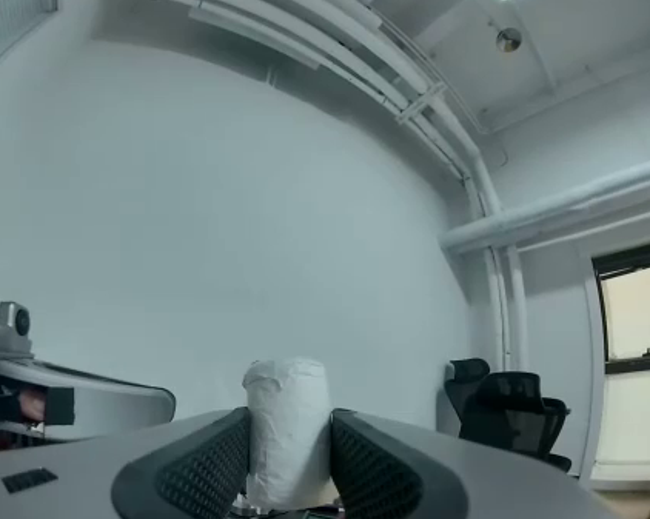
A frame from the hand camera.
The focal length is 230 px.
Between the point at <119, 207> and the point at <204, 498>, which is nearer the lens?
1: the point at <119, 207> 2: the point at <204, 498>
2

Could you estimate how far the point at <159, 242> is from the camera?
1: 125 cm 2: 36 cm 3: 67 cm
3

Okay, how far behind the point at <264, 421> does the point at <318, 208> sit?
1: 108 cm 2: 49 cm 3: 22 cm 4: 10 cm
1

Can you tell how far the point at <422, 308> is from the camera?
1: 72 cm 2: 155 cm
2

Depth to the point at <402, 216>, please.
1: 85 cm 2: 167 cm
2

